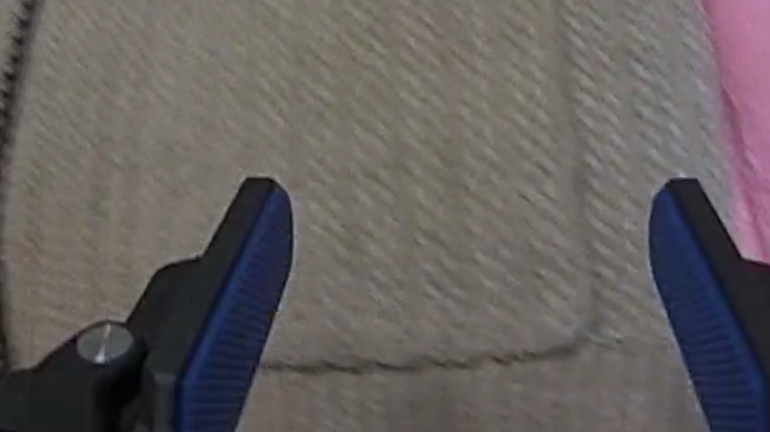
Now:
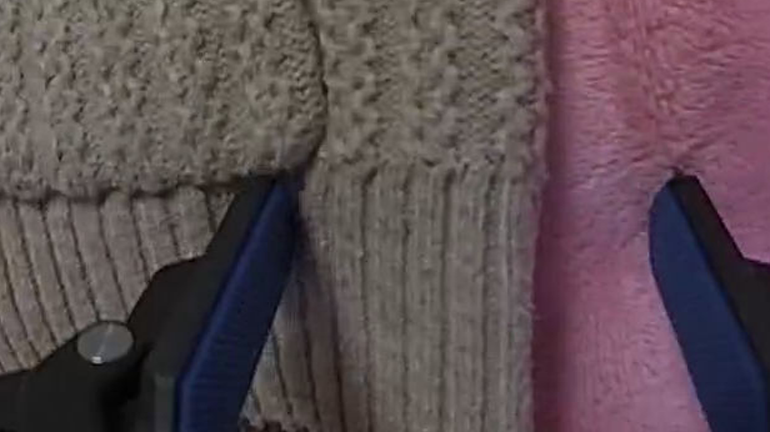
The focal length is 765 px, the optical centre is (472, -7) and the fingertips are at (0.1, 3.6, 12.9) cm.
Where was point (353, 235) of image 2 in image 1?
[619, 388]
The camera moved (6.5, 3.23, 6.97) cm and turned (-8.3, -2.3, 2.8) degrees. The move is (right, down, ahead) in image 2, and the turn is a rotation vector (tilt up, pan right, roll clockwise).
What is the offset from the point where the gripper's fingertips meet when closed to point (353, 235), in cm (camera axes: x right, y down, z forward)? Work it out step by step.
Same point in image 1: (619, 388)
Lens distortion: too large to triangulate
Estimated depth ≈ 10.7 cm
Right of the camera = (x - centre x) * depth / focal length = (353 - 472) * 10.7 / 765 = -1.7 cm
Down from the camera = (y - centre y) * depth / focal length = (235 - (-7)) * 10.7 / 765 = 3.4 cm
Offset = (right, down, depth) - fingertips = (-1.7, 3.4, 10.7) - (0.1, 3.6, 12.9) = (-1.8, -0.2, -2.2) cm
Between the fingers? yes
